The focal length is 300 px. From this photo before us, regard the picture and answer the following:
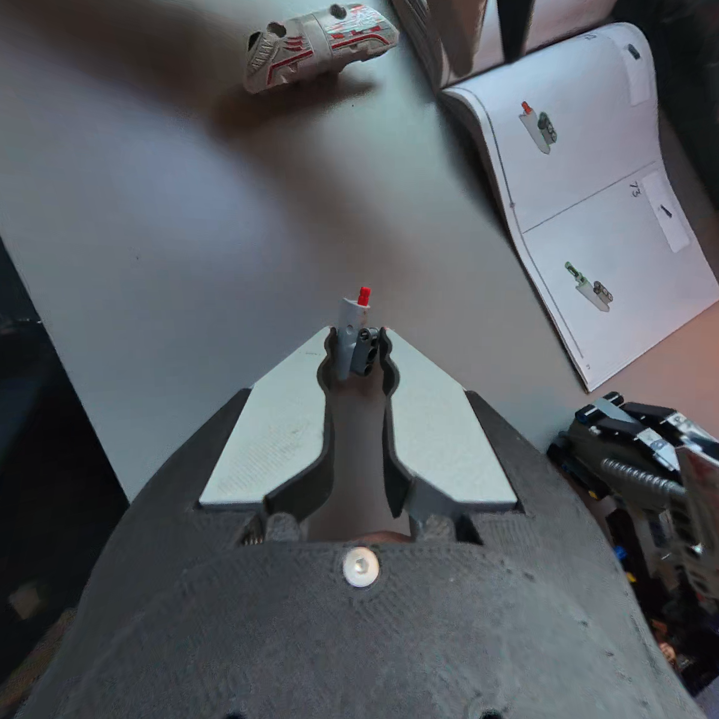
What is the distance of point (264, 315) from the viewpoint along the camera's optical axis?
0.488 ft

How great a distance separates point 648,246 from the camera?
0.193 metres

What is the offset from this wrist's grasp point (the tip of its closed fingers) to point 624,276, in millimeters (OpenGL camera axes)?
(167, 38, -36)

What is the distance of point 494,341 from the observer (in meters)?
0.172

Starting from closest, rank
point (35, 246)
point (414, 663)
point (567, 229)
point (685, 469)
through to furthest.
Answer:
1. point (414, 663)
2. point (685, 469)
3. point (35, 246)
4. point (567, 229)

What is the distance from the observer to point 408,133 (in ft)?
0.546

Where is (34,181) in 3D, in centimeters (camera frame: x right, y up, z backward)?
(-14.2, 7.8, -13.2)

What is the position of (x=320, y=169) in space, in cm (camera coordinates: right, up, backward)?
(-2.0, 9.9, -15.6)

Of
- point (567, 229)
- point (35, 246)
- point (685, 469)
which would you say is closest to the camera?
point (685, 469)

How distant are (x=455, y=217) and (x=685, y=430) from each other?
0.474 feet

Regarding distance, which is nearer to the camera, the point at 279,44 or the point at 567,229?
the point at 279,44

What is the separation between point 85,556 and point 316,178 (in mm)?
299

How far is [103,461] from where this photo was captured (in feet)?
0.718

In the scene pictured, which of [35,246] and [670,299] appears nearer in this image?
[35,246]

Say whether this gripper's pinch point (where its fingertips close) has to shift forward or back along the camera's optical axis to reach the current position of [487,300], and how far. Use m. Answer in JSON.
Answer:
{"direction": "forward", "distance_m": 0.019}

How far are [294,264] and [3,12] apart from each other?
0.532 feet

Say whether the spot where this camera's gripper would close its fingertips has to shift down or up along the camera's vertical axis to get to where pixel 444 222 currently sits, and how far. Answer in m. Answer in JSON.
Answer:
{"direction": "up", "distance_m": 0.063}

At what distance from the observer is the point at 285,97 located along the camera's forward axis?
0.507 feet

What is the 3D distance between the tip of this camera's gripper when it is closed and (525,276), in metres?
0.107

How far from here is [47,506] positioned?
5.95 inches

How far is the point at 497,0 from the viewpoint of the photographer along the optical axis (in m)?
0.099

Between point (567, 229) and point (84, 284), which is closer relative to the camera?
point (84, 284)

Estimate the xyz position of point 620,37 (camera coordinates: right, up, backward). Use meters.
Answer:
(0.150, 0.185, -0.174)

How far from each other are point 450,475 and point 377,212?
0.461 feet

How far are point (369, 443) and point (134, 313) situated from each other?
0.416 feet

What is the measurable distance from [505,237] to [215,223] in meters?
0.157

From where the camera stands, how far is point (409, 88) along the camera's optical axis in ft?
0.550
